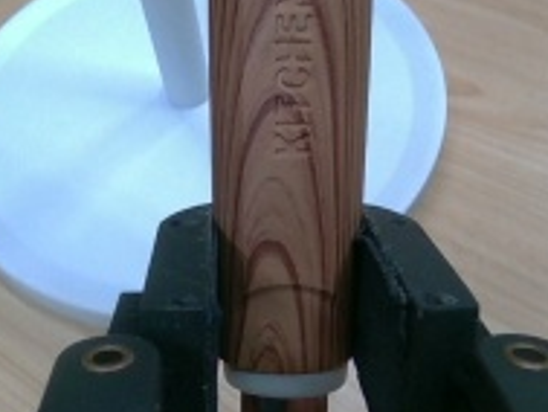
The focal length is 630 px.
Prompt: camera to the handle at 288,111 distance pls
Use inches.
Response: 3.5 inches

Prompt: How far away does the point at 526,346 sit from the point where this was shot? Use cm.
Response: 7.4 centimeters

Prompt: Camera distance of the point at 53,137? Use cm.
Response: 25.7 centimeters

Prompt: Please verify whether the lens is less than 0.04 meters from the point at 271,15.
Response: no

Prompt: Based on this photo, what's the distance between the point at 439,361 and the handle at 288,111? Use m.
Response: 0.039 meters

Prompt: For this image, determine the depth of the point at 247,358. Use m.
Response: 0.094 meters

